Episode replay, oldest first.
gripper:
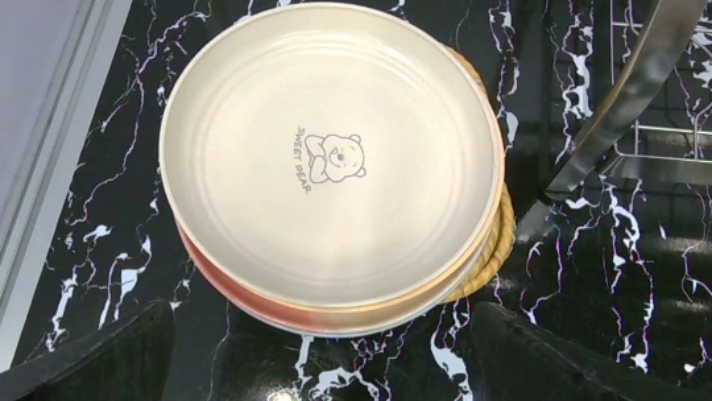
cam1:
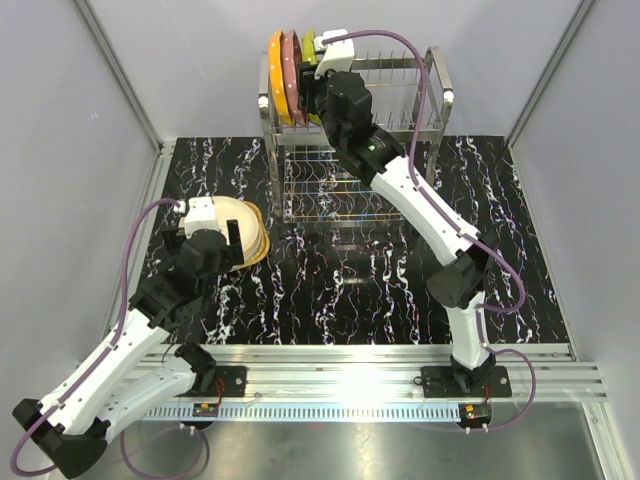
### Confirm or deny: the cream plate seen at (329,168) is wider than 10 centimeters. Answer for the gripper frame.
Yes

